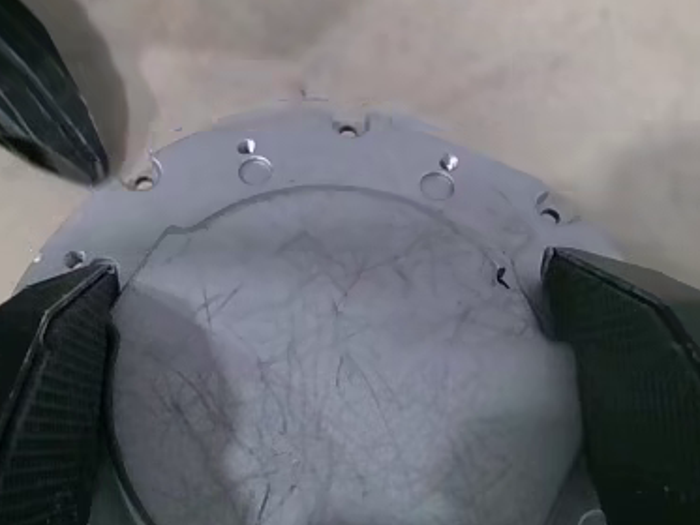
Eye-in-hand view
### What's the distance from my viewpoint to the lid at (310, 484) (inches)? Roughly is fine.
Estimated at 4 in.

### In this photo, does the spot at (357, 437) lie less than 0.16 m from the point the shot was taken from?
Yep

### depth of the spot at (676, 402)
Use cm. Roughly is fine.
That's 7 cm.

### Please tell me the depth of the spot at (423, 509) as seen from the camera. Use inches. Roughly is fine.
Its depth is about 4 in.

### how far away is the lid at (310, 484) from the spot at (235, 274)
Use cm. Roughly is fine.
~3 cm

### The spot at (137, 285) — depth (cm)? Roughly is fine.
Depth: 10 cm.

